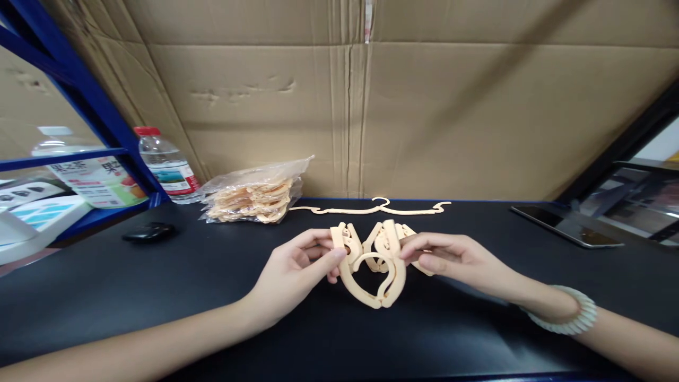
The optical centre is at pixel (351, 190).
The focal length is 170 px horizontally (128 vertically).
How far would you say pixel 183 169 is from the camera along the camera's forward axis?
1.261 ft

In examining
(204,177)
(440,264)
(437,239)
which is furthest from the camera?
(204,177)

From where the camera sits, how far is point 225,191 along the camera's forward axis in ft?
1.059

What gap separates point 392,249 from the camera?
0.657 ft

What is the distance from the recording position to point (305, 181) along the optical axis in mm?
477

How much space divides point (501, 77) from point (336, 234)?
494 millimetres

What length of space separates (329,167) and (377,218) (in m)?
0.215

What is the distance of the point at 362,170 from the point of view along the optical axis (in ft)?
1.436

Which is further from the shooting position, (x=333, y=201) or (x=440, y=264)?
(x=333, y=201)

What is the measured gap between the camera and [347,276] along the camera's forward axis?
0.641 feet

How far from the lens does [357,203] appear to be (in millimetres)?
490

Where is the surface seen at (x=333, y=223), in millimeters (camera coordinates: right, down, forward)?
(-42, 101, 394)

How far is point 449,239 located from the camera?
191mm

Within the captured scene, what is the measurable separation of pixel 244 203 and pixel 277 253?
24.7 cm

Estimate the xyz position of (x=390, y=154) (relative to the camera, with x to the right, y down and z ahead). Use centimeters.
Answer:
(9.3, -11.6, 40.7)

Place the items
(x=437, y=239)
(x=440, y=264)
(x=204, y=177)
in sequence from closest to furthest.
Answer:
(x=440, y=264), (x=437, y=239), (x=204, y=177)

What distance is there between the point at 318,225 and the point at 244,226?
0.157m

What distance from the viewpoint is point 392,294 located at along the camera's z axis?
0.196 m

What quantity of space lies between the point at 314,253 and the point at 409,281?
0.149m

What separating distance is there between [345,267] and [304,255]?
0.055 metres

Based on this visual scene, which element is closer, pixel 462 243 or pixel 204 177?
pixel 462 243

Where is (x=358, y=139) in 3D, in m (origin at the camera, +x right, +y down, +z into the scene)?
(0.015, -0.158, 0.396)
